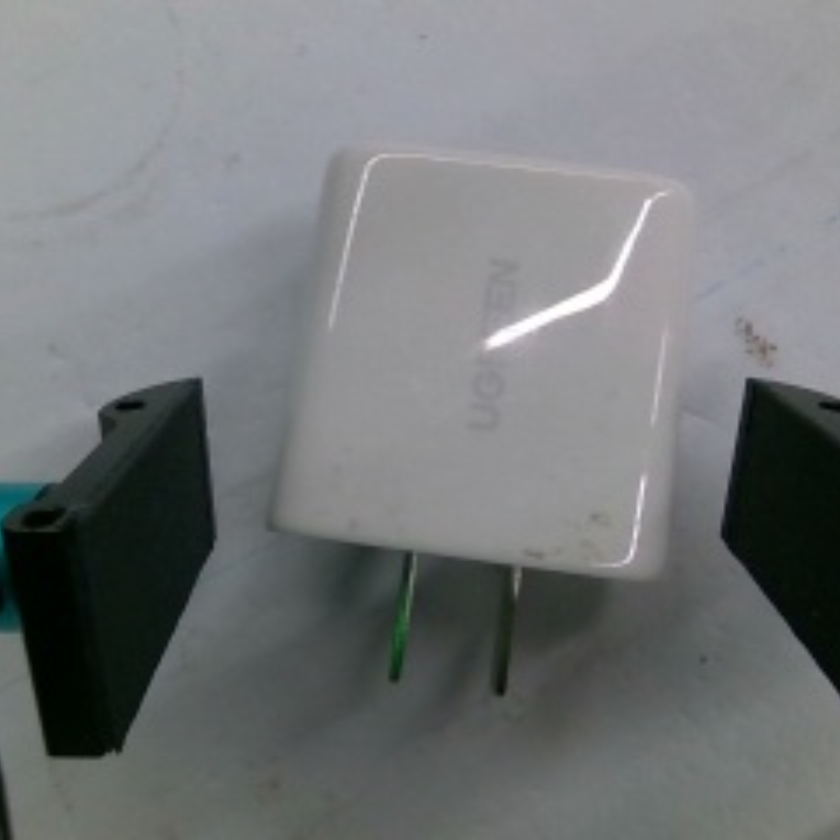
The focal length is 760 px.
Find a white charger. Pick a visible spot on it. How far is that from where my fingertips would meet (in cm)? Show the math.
Where the fingertips would meet: pixel (471, 463), depth ≈ 11.2 cm
White charger: pixel (481, 442), depth ≈ 8.4 cm
Forward = object depth - fingertip depth = 8.4 - 11.2 = -2.8 cm
Right of the fingertips ≈ -0.2 cm
Down from the fingertips ≈ -0.4 cm
Straight-line distance = sqrt(forward^2 + right^2 + down^2) = sqrt((-2.8)^2 + (-0.2)^2 + (-0.4)^2) = 2.8 cm
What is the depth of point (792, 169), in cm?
12.0
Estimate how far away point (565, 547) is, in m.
0.081
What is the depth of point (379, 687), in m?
0.105
